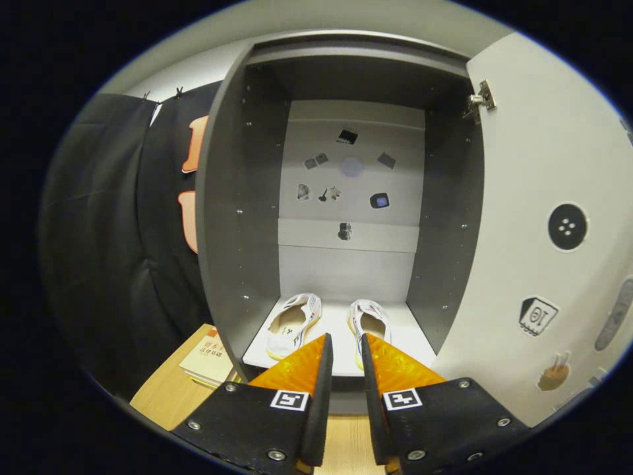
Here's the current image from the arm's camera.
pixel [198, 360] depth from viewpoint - 45.6 cm
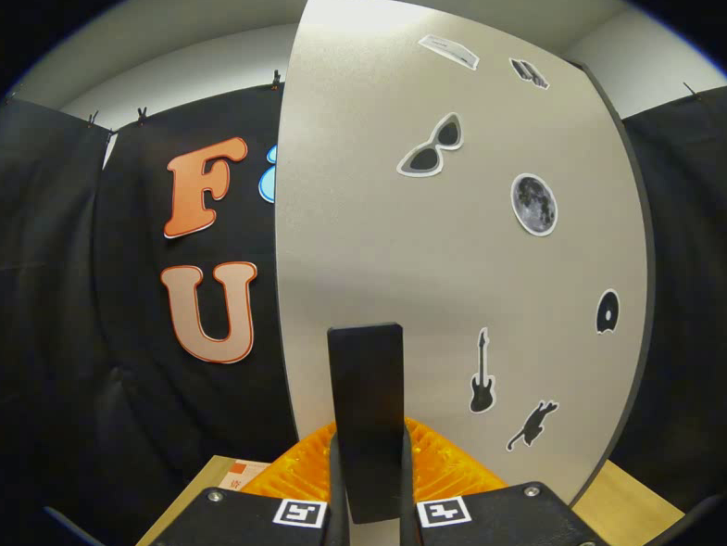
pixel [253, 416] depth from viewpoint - 73.6 cm
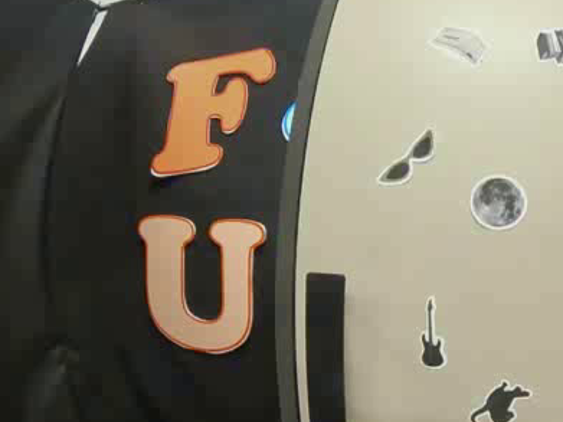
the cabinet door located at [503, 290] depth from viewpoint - 33.0 cm
